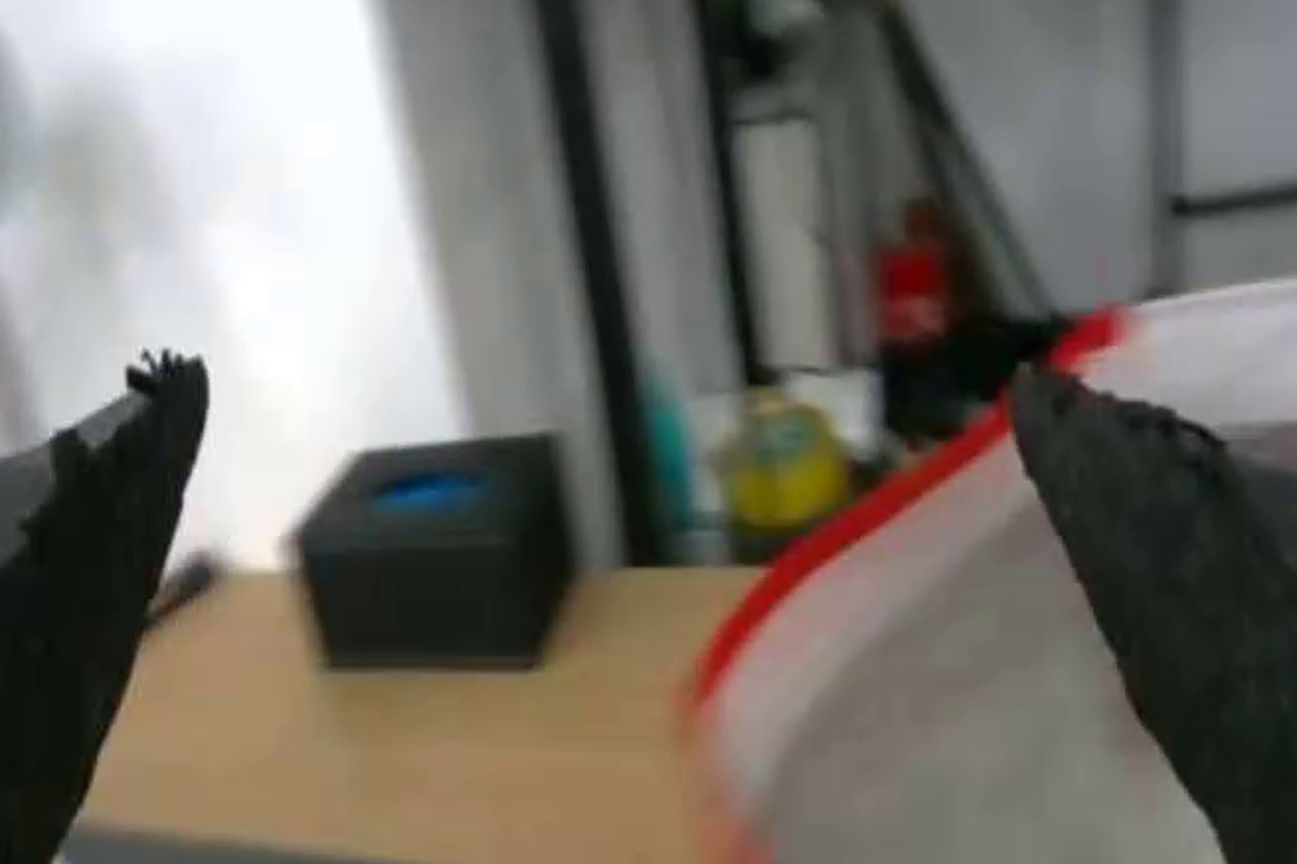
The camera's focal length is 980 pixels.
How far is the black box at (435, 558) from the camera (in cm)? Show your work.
Real span ≈ 21.2 cm
Edge pixels: (303, 568), (569, 548)
Apparent span = √((569 - 303)² + (568 - 548)²) = 267 px
Depth = focal length · real span / apparent span = 980 · 21.2 / 267 = 77.8 cm
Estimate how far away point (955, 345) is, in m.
2.524
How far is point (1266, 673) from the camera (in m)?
0.085
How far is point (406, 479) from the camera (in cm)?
81.9
